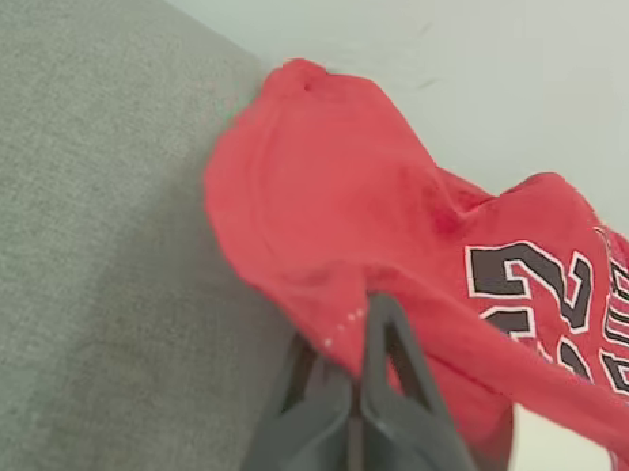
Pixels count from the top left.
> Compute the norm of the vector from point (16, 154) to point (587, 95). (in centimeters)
roughly 53.7 centimeters
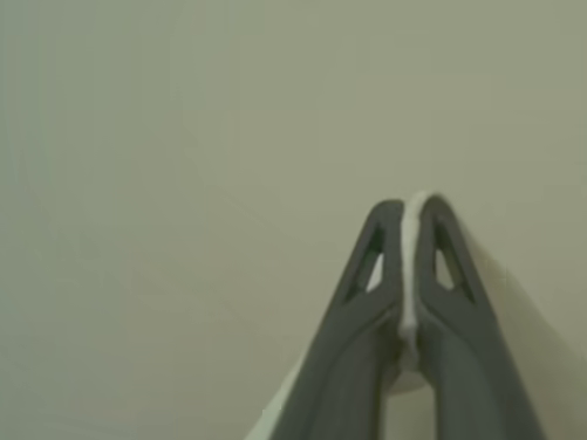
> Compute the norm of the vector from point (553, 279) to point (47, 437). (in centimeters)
roughly 45.3 centimeters
